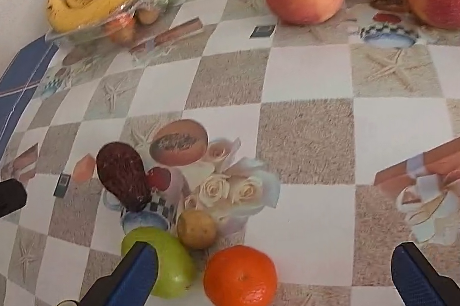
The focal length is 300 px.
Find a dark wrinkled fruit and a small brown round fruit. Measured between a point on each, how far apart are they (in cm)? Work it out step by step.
Dark wrinkled fruit: pixel (123, 181), depth ≈ 19.7 cm
Small brown round fruit: pixel (197, 228), depth ≈ 17.2 cm
Difference across the image ≈ 6.6 cm
Depth difference = 19.7 - 17.2 = 2.5 cm
Total distance = sqrt(difference across the image^2 + depth difference^2) = sqrt(6.6^2 + 2.5^2) = 7.1 cm
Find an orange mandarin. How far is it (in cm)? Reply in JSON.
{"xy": [240, 282], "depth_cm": 14.2}
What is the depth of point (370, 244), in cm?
16.3
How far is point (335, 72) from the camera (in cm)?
21.7
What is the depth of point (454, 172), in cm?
16.5
